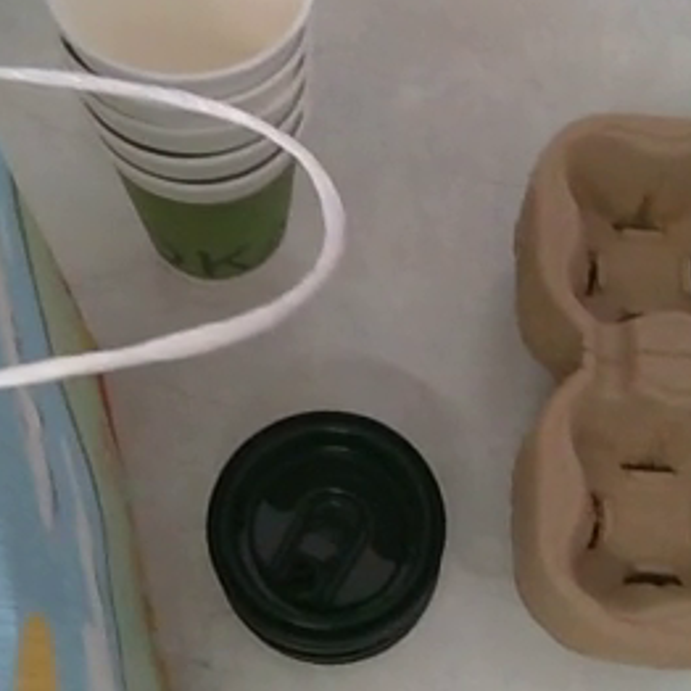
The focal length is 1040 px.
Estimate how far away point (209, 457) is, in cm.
46.2
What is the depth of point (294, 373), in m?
0.477
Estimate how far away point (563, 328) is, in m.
0.399
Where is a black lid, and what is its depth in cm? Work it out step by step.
Position in the image: (328, 526)
Edge pixels: (327, 412), (327, 663)
Span in the image = 663 − 412 = 251 px
Real span ≈ 9.5 cm
Distance from the camera = focal length × real span / span in the image = 1040 × 9.5 / 251 = 39.4 cm
